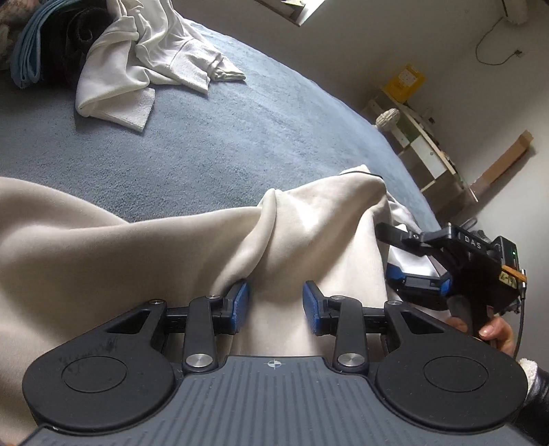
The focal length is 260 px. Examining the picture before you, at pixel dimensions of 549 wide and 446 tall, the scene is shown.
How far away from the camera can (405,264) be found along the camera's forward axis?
1.063ft

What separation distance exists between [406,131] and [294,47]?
839mm

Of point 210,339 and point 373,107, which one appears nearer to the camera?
point 210,339

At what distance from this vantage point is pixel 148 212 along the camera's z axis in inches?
5.91

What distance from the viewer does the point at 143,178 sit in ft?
0.53

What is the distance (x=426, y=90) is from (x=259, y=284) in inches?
85.10

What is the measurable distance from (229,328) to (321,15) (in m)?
1.56

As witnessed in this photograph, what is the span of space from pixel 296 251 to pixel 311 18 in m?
1.48

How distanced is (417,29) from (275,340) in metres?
1.96

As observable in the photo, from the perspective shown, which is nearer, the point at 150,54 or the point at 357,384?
the point at 357,384

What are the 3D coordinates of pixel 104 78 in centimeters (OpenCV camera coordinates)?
(-15.2, -13.1, 16.1)

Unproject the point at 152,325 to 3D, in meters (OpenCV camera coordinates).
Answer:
(-0.042, 0.034, 0.074)

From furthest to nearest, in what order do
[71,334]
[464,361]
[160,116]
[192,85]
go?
[192,85], [160,116], [71,334], [464,361]

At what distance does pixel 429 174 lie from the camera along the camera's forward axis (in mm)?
1307

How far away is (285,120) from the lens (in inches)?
15.17

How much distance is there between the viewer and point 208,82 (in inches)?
11.63

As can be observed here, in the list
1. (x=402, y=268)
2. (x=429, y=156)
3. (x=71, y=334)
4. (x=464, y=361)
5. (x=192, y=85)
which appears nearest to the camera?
(x=464, y=361)

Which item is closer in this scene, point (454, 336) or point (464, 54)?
point (454, 336)

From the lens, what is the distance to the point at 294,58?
1.26 meters

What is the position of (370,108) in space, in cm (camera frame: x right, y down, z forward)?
(64.5, -80.6, 154.6)

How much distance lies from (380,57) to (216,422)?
186.2 centimetres

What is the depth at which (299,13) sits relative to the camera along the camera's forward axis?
3.626 ft

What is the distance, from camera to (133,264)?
0.10 metres
